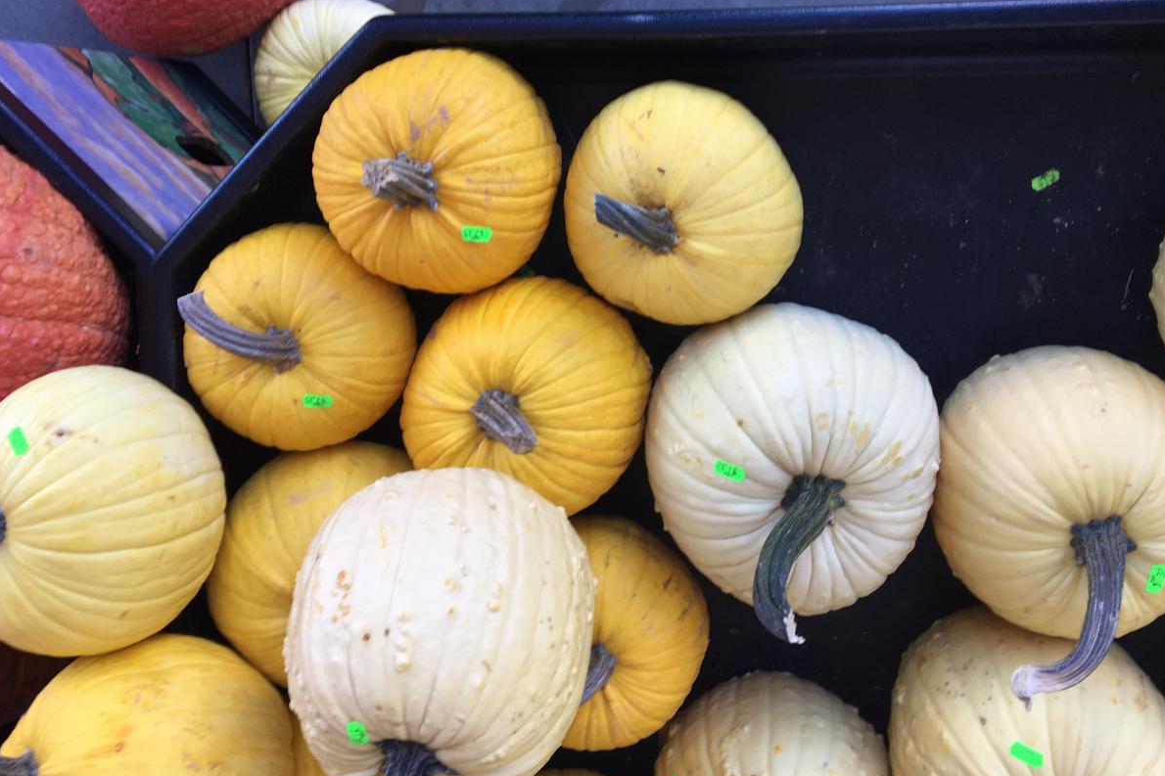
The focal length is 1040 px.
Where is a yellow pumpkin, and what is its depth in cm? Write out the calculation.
Location: (1077, 497)
Endpoints: (1039, 347), (1106, 654)
Size in pixels = √((1106 - 1039)² + (654 - 347)²) = 314 px
Real size ≈ 25.1 cm
Depth = focal length · real size / size in pixels = 1040 · 25.1 / 314 = 83.1 cm
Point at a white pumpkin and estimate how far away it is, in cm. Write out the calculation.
Location: (791, 459)
Endpoints: (768, 306), (800, 639)
Size in pixels = √((800 - 768)² + (639 - 306)²) = 335 px
Real size ≈ 26.5 cm
Depth = focal length · real size / size in pixels = 1040 · 26.5 / 335 = 82.3 cm
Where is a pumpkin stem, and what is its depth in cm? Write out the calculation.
Location: (1097, 616)
Endpoints: (1030, 707), (1122, 517)
Size in pixels = √((1122 - 1030)² + (707 - 517)²) = 211 px
Real size ≈ 16.0 cm
Depth = focal length · real size / size in pixels = 1040 · 16.0 / 211 = 78.9 cm
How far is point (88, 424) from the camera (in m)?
0.834
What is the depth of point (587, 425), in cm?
86.7
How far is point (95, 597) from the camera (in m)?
0.834
